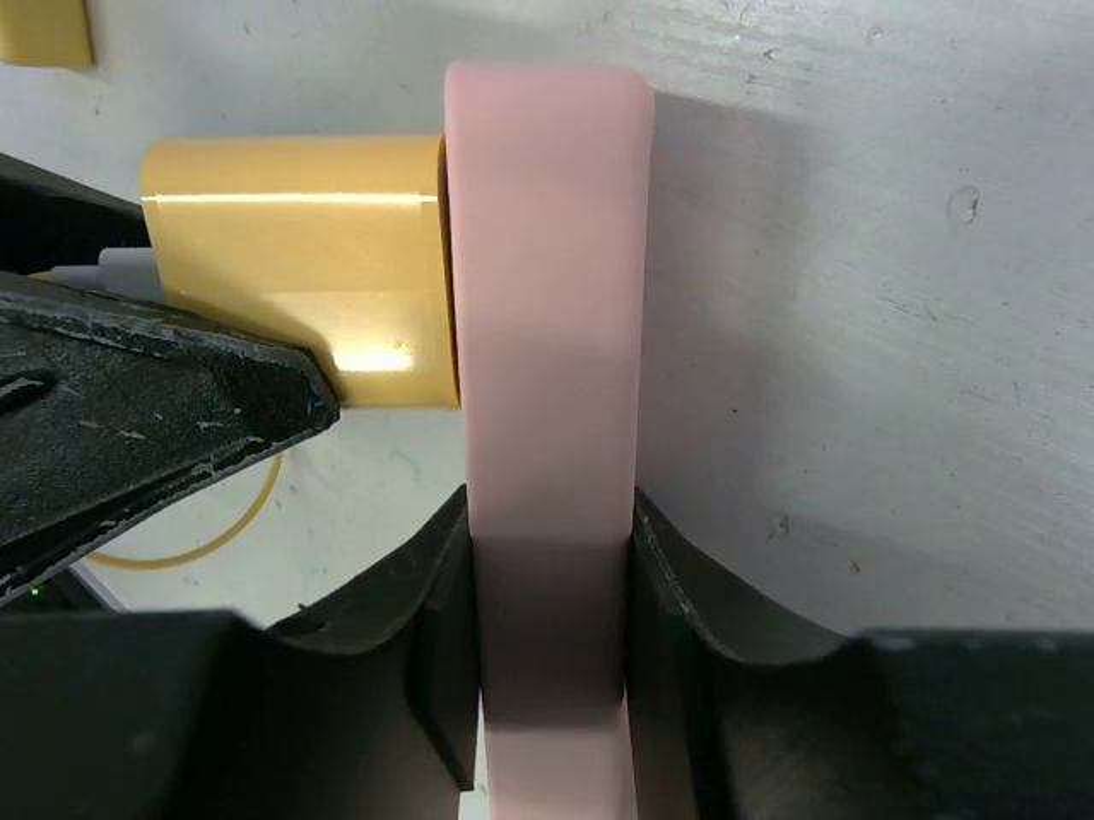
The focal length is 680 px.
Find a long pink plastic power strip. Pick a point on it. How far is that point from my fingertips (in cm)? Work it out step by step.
Where the fingertips would meet: at (554, 501), depth: about 14.9 cm
Long pink plastic power strip: at (549, 140), depth: about 8.6 cm
Forward = object depth - fingertip depth = 8.6 - 14.9 = -6.3 cm
Right of the fingertips: about 0.0 cm
Down from the fingertips: about -5.4 cm
Total distance = sqrt(forward^2 + right^2 + down^2) = sqrt((-6.3)^2 + 0.0^2 + (-5.4)^2) = 8.3 cm
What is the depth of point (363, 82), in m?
0.152
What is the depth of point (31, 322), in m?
0.082
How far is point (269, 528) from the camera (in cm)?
25.3
